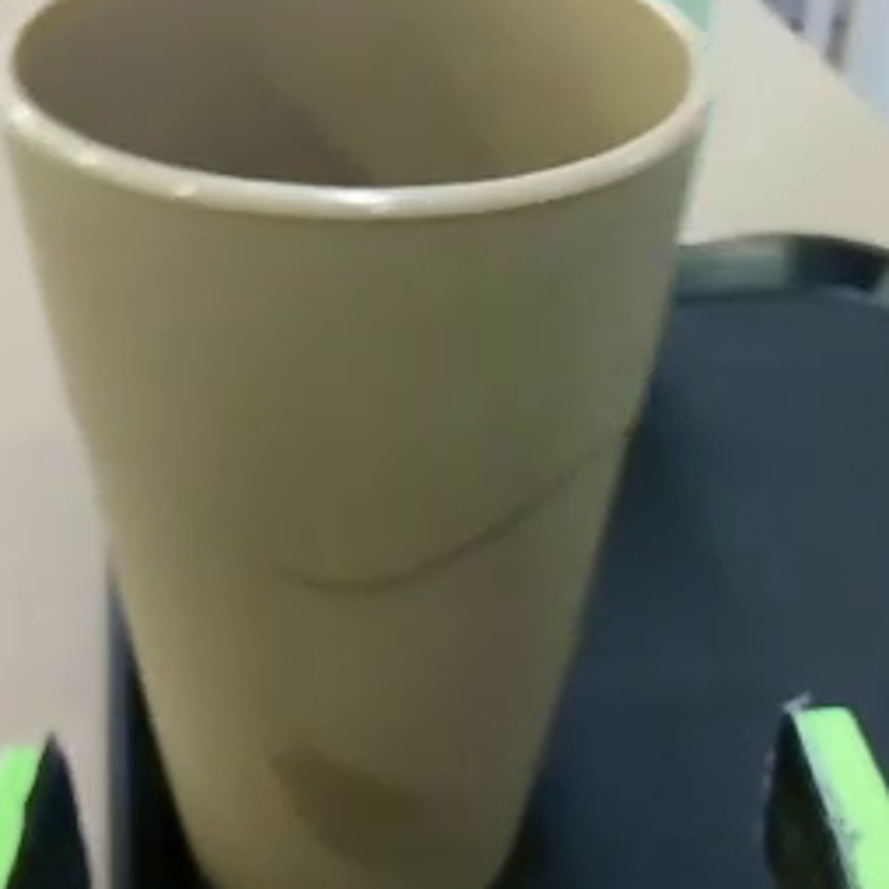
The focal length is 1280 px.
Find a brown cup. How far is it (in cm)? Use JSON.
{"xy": [435, 323], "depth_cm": 12.3}
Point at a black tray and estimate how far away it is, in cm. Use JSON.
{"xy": [848, 526], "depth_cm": 30.1}
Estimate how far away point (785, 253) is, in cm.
39.0
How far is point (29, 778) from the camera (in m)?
0.12
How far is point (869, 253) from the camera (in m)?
0.38
